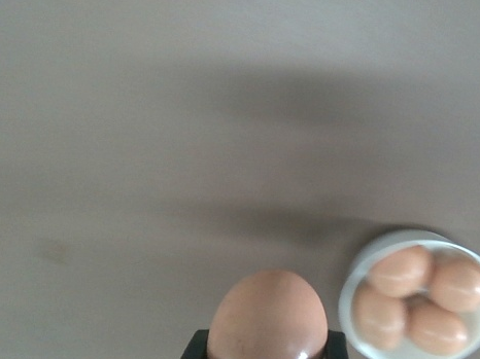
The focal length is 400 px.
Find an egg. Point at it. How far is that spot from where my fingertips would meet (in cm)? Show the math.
Where the fingertips would meet: pixel (271, 354), depth ≈ 16.4 cm
Egg: pixel (268, 336), depth ≈ 13.5 cm
Forward = object depth − fingertip depth = 13.5 − 16.4 = -2.9 cm
Right of the fingertips ≈ 0.1 cm
Down from the fingertips ≈ -1.6 cm
Straight-line distance = √(forward² + right² + down²) = √((-2.9)² + 0.1² + (-1.6)²) = 3.3 cm
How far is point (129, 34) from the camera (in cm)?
28.1
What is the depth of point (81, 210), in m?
0.333
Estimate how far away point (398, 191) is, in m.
0.316
